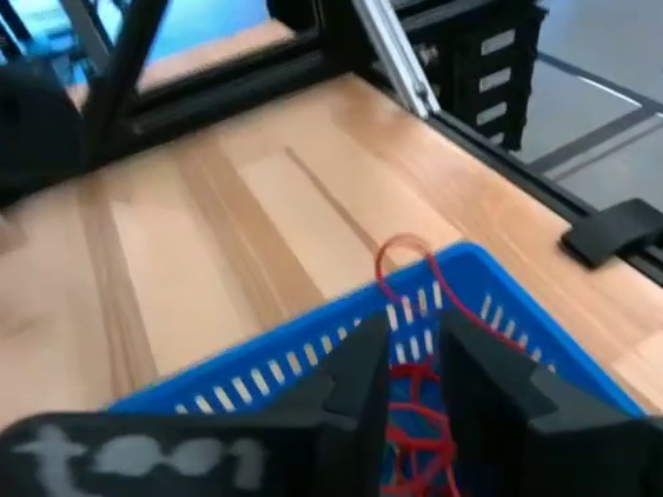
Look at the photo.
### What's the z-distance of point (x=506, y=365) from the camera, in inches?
About 2.9 inches from the camera.

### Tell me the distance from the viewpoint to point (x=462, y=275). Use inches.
Its depth is about 6.9 inches.

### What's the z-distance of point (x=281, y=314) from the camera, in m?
It's 0.241 meters away.

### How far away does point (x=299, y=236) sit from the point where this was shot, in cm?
About 28.0 centimeters.

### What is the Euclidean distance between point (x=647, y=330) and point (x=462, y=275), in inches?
My estimate is 3.9 inches.

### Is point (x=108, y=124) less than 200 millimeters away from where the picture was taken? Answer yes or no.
no

